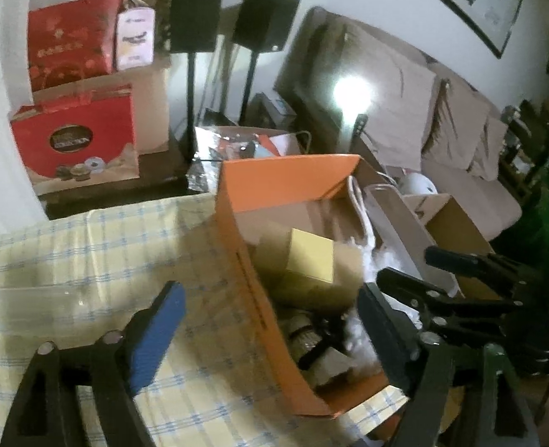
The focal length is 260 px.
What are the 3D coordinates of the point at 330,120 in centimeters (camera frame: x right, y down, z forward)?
(16.9, -31.0, 72.8)

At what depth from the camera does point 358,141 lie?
0.69 meters

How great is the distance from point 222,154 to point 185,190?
14.2cm

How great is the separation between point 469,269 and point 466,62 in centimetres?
182.6

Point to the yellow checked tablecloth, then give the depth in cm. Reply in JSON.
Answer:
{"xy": [84, 265], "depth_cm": 26.3}

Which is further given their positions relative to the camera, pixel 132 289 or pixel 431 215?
pixel 431 215

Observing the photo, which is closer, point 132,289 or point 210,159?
point 132,289

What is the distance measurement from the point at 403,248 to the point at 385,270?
0.16 m

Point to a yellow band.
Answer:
[309,259]

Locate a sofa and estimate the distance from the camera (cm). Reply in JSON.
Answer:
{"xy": [418, 106], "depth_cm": 95.0}

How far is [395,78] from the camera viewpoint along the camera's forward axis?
843 mm

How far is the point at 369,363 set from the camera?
222 mm

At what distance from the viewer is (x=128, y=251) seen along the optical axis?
296 millimetres

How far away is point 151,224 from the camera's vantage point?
1.085ft

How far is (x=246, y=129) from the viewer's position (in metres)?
0.77

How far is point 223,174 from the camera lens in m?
0.29

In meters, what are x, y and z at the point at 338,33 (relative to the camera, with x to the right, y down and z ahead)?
(0.243, -0.700, 0.750)

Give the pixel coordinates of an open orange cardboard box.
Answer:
(255,294)

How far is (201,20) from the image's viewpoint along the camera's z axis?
1.639ft

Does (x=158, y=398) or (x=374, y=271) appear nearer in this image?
(x=158, y=398)

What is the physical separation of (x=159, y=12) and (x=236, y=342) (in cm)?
81.2
